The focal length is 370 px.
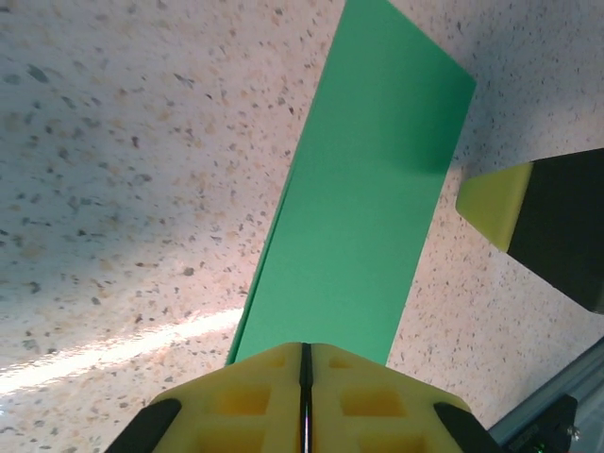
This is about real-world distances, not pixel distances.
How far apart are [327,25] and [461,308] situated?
19.0cm

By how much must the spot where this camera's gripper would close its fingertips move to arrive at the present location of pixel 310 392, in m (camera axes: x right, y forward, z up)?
(0.000, -0.023, 0.003)

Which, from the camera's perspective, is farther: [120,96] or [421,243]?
[421,243]

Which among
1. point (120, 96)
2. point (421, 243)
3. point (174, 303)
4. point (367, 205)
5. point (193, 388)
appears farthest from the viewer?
point (421, 243)

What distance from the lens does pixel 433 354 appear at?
233mm

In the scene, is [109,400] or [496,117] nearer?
[109,400]

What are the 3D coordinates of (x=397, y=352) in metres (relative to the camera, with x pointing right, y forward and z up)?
(0.056, 0.212, -0.073)

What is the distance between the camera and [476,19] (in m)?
0.198

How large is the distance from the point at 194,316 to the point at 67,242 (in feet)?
0.167

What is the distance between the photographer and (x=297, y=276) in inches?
6.39

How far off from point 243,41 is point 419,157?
0.353 ft

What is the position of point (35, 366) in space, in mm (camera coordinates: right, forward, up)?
(-82, 112, -43)

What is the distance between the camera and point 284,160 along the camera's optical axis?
14.8 centimetres

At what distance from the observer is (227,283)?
0.472 ft

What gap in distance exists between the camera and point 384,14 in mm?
163

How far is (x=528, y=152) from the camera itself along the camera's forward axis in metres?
0.254

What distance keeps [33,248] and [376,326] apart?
0.157 meters

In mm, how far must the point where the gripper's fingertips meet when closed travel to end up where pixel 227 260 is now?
61

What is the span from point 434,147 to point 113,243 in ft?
0.531

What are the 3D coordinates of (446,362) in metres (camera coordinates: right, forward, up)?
(0.097, 0.244, -0.091)

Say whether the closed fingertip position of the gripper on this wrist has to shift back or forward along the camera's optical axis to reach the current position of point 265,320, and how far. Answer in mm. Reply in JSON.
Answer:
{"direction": "forward", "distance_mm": 64}

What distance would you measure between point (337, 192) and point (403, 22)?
0.085 meters

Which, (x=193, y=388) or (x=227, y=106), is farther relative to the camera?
(x=227, y=106)

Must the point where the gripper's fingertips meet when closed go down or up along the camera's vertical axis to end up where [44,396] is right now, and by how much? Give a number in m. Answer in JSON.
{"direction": "down", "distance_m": 0.020}

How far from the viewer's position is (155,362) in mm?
133

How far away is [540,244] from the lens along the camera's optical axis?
0.134 metres

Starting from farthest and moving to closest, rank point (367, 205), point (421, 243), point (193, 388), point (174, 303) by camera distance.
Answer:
point (421, 243)
point (367, 205)
point (174, 303)
point (193, 388)
